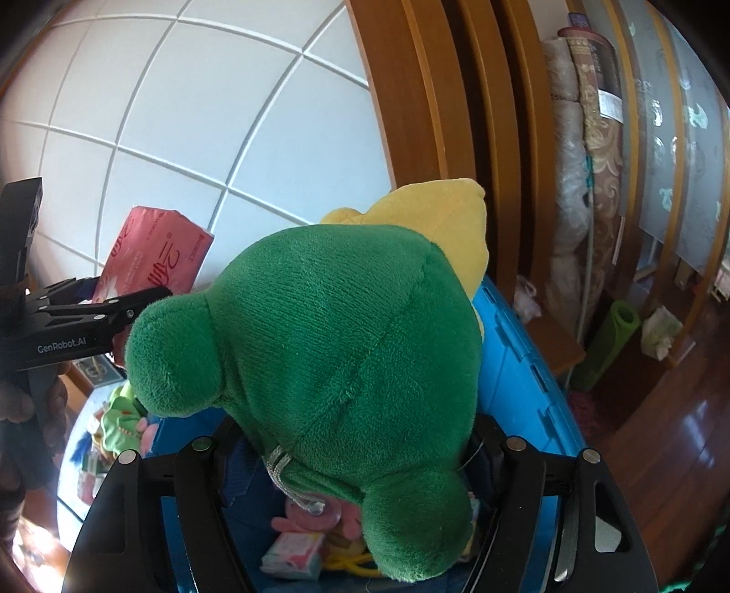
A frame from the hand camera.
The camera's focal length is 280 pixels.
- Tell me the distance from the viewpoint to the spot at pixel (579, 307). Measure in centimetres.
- 88.1 cm
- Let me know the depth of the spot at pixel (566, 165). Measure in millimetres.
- 576 mm
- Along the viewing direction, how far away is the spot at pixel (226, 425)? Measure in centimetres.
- 8.6 cm
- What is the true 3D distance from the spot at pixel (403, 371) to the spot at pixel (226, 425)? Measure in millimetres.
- 65 mm
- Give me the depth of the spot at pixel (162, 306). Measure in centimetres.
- 7.0 cm
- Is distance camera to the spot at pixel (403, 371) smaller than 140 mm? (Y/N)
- Y
